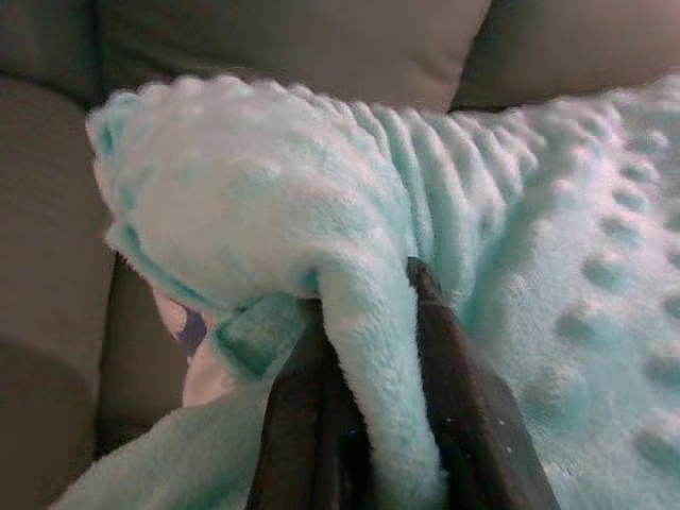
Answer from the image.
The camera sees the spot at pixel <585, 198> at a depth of 12.6 centimeters.
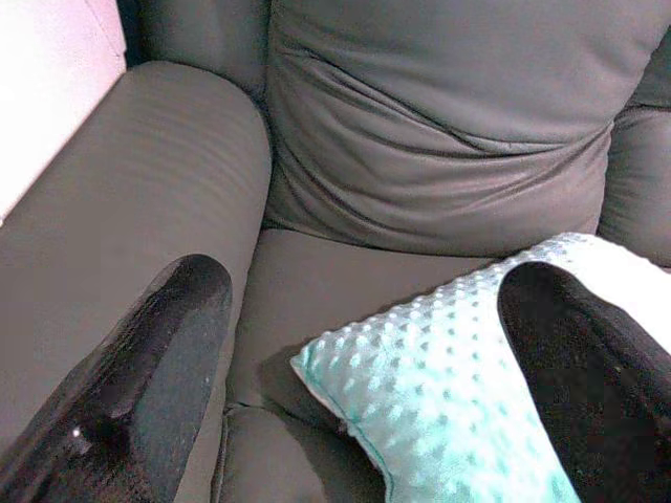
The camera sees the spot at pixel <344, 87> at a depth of 49.4 centimeters.
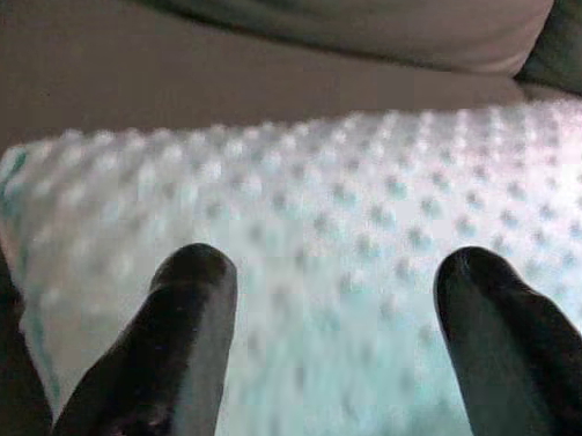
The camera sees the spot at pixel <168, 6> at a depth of 37.8 centimeters.
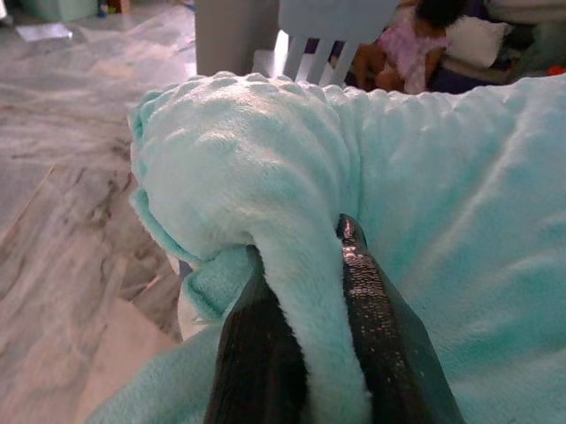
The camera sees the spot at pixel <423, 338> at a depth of 6.2 centimeters.
